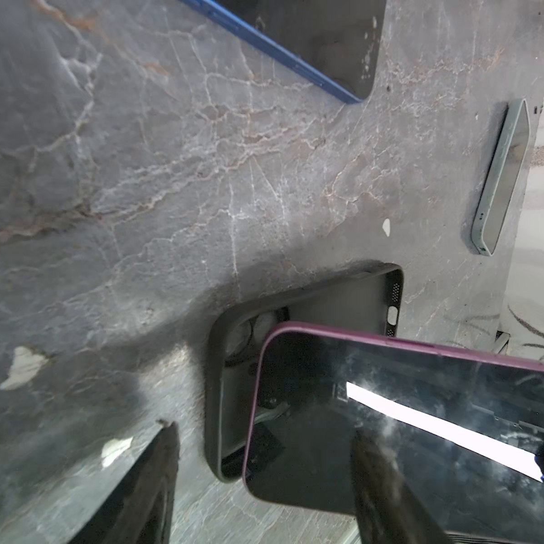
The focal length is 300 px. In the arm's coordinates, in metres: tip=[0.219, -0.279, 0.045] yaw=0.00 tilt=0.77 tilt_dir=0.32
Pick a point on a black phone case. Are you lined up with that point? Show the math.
Black phone case: at (229, 378)
Where the gripper would land, going straight down: (201, 391)
Gap right in the image ~ 0.012 m
Gap up in the image ~ 0.001 m
Image right, in the arm's axes = (cos(yaw), sin(yaw)) = (cos(0.00), sin(0.00)) = (1.000, 0.000)
Image up, in the arm's axes = (-sin(yaw), cos(yaw)) = (0.000, 1.000)
Move = gap right * image right + gap up * image up = 0.012 * (1.000, 0.000) + 0.001 * (0.000, 1.000) = (0.012, 0.001) m
Goal = tip + move = (0.219, -0.279) + (0.012, 0.001) = (0.231, -0.278) m
Distance to move = sqrt(0.012**2 + 0.001**2) = 0.012 m
Lined up (within 0.02 m)? 0.012 < 0.02, so yes
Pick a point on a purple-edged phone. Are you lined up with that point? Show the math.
Purple-edged phone: at (464, 412)
Where the gripper would land, going straight down: (201, 391)
Gap right in the image ~ 0.068 m
Gap up in the image ~ -0.004 m
Image right, in the arm's axes = (cos(yaw), sin(yaw)) = (cos(0.00), sin(0.00)) = (1.000, 0.000)
Image up, in the arm's axes = (-sin(yaw), cos(yaw)) = (0.000, 1.000)
Move = gap right * image right + gap up * image up = 0.068 * (1.000, 0.000) + (-0.004) * (0.000, 1.000) = (0.068, -0.004) m
Goal = tip + move = (0.219, -0.279) + (0.068, -0.004) = (0.287, -0.283) m
Distance to move = sqrt(0.068**2 + (-0.004)**2) = 0.068 m
Lined up (within 0.02 m)? 0.068 >= 0.02, so no
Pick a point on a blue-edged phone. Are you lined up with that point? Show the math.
Blue-edged phone: at (323, 36)
Where the gripper would land, going straight down: (201, 391)
Gap right in the image ~ 0.056 m
Gap up in the image ~ 0.126 m
Image right, in the arm's axes = (cos(yaw), sin(yaw)) = (cos(0.00), sin(0.00)) = (1.000, 0.000)
Image up, in the arm's axes = (-sin(yaw), cos(yaw)) = (0.000, 1.000)
Move = gap right * image right + gap up * image up = 0.056 * (1.000, 0.000) + 0.126 * (0.000, 1.000) = (0.056, 0.126) m
Goal = tip + move = (0.219, -0.279) + (0.056, 0.126) = (0.275, -0.153) m
Distance to move = sqrt(0.056**2 + 0.126**2) = 0.138 m
Lined up (within 0.02 m)? 0.138 >= 0.02, so no
